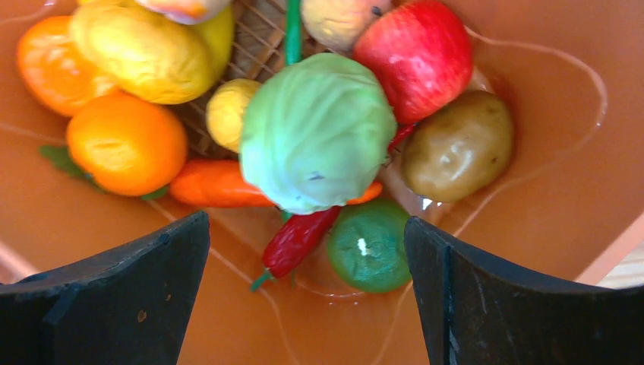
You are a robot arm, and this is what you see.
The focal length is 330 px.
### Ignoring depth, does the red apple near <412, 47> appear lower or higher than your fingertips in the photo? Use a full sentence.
The red apple near <412, 47> is higher in the photo.

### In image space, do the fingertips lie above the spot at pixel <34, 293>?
Yes.

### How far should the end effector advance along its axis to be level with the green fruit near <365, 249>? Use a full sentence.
To be level with the green fruit near <365, 249>, the gripper must still advance 1.2 in.

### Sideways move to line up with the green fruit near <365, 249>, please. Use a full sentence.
The sideways correction needed to align the end effector with the green fruit near <365, 249> is 1.6 in right.

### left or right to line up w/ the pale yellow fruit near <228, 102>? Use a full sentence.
To center on the pale yellow fruit near <228, 102>, the arm must translate left.

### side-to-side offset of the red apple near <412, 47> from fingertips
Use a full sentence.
Lining my fingers up with the red apple near <412, 47> takes a sideways move of 2.4 in right.

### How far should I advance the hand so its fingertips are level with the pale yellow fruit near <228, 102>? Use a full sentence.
Counting only the direction the gripper points, the pale yellow fruit near <228, 102> is ahead of the jaw tips by 4.3 in.

